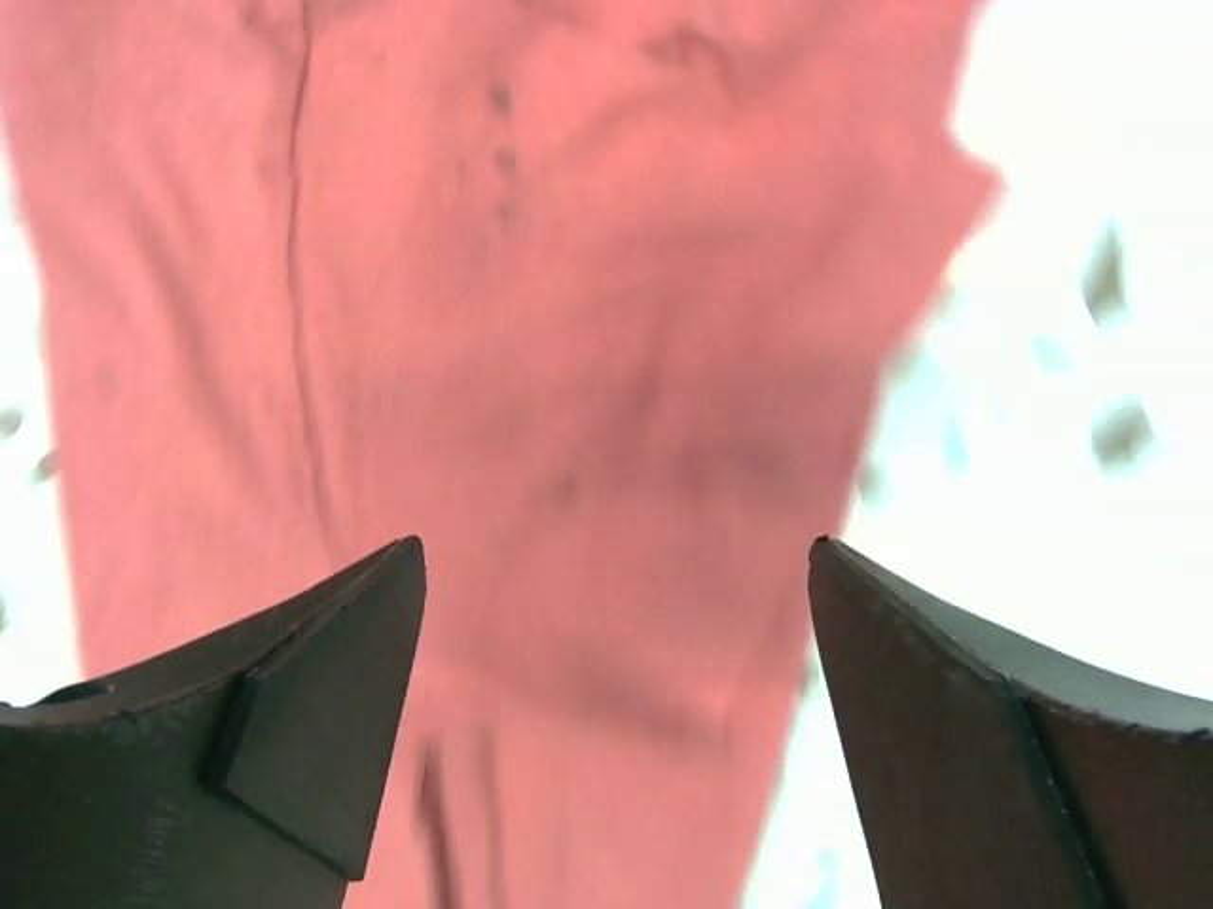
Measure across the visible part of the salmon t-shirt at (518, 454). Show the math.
Real span ≈ 26.2 cm
Opposite edges: (61, 454), (857, 454)
Span in pixels = 857 − 61 = 796 px
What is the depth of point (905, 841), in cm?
9.9
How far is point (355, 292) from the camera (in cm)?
22.7
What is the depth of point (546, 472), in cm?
23.4
